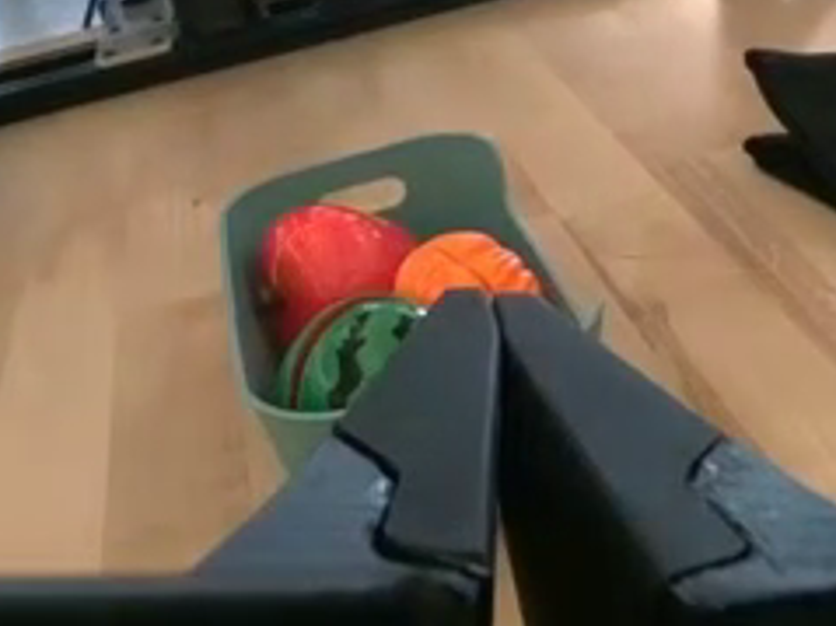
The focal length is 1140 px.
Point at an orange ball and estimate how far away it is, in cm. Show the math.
Pixel: (463, 260)
Edge pixels: (398, 274), (519, 259)
Size in the image = √((519 − 398)² + (274 − 259)²) = 122 px
Real size ≈ 3.9 cm
Distance = focal length × real size / size in the image = 1140 × 3.9 / 122 = 36.4 cm
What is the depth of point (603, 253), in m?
0.442
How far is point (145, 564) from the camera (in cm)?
33.9
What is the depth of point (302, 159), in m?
0.579
